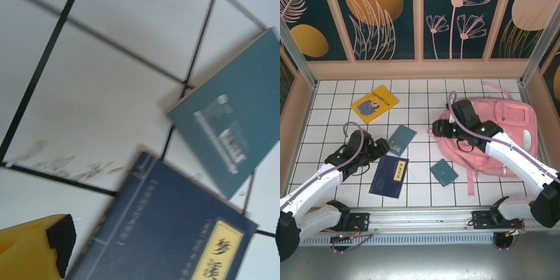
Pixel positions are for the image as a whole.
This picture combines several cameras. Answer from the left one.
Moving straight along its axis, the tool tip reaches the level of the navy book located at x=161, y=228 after 0.058 m.
